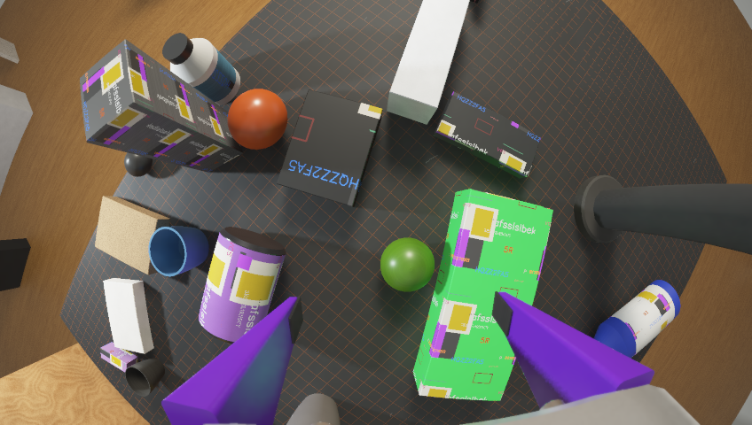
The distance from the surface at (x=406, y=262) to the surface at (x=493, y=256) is 8.7 centimeters.
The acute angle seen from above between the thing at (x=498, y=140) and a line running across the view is 24 degrees.
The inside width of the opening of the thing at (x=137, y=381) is 4.4 centimeters.
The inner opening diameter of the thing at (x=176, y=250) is 5.0 centimeters.
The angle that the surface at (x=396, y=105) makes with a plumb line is 0 degrees.
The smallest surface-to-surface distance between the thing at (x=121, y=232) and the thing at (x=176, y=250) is 1.6 centimeters.
